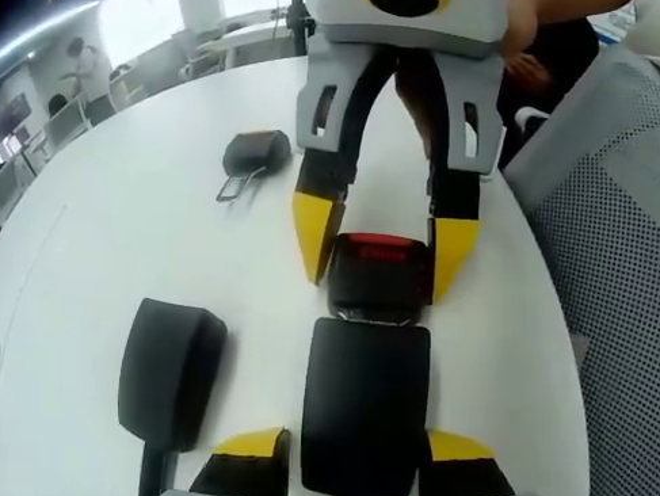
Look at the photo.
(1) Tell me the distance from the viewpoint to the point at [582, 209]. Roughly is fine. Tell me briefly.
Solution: I'd estimate 157 millimeters.
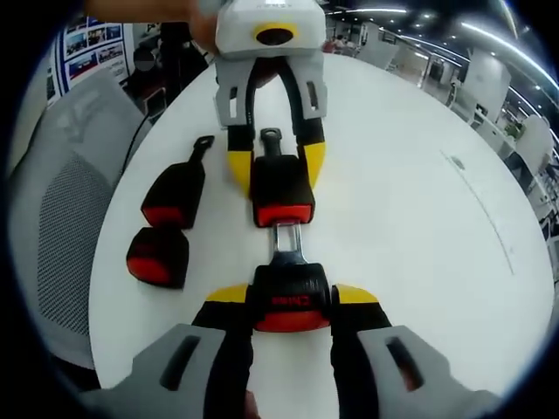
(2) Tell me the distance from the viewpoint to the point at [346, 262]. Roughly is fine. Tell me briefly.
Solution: I'd estimate 145 millimeters.
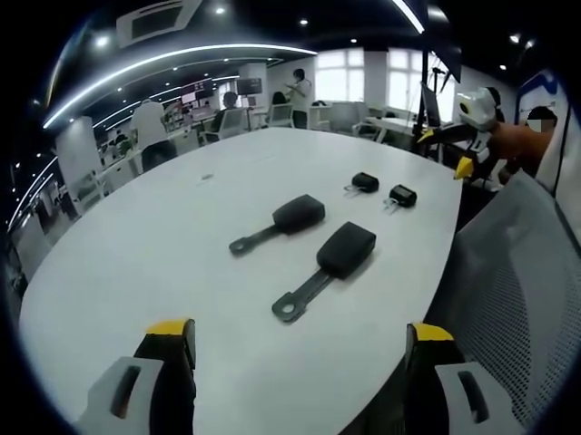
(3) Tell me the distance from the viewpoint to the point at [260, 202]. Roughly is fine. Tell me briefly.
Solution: I'd estimate 356 millimeters.
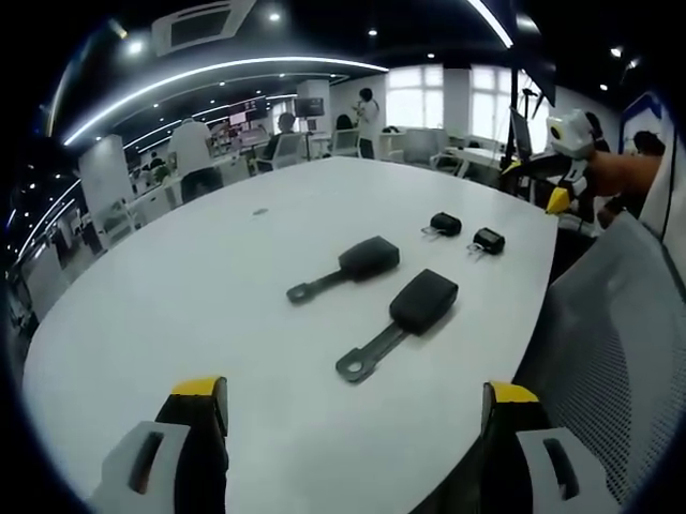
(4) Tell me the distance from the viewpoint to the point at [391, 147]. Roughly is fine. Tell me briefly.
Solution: I'd estimate 3129 millimeters.
